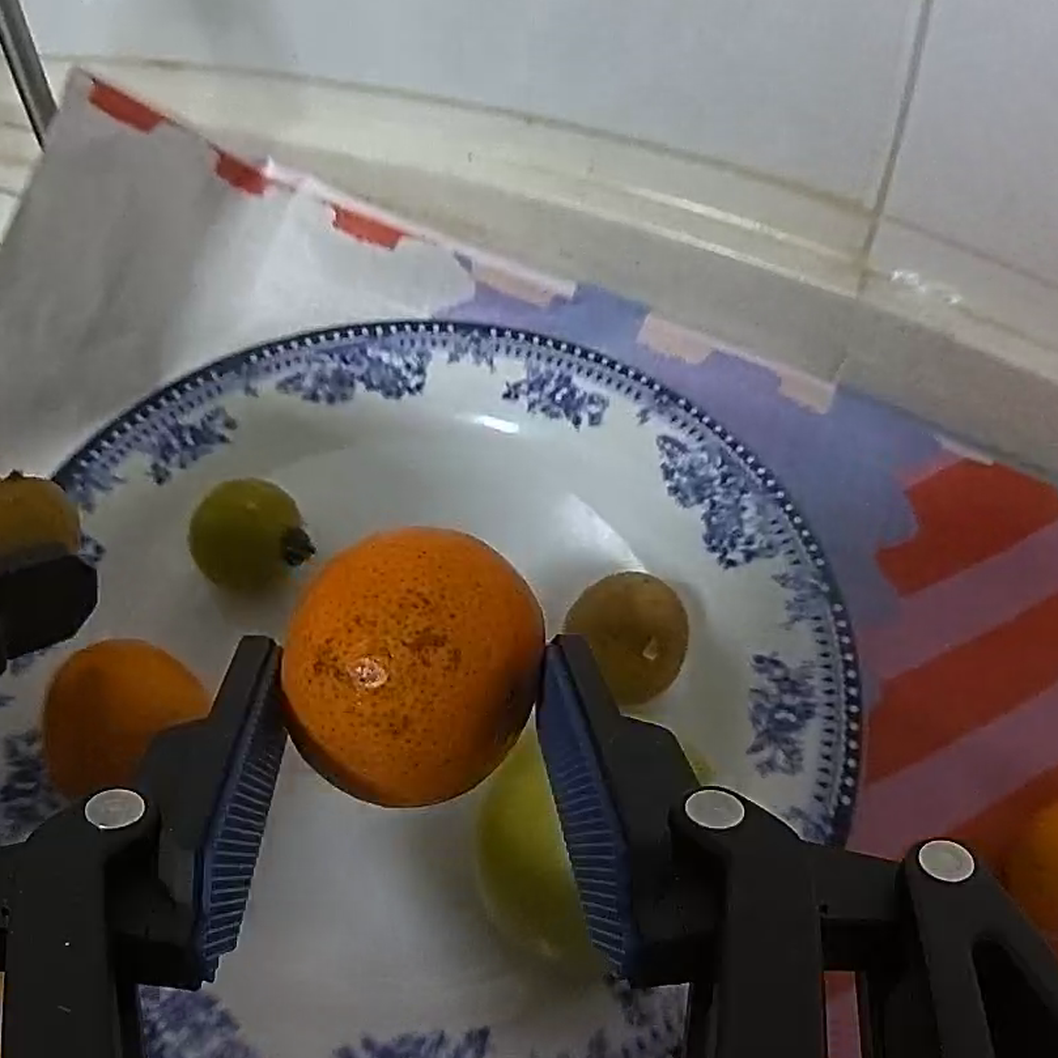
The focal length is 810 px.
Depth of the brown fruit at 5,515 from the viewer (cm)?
about 13.7cm
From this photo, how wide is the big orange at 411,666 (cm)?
about 3.6cm
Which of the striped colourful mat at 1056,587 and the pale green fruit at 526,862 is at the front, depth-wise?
the pale green fruit
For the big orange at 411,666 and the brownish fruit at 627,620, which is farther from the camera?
the brownish fruit
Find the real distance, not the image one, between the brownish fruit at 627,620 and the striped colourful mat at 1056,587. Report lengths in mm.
about 137mm
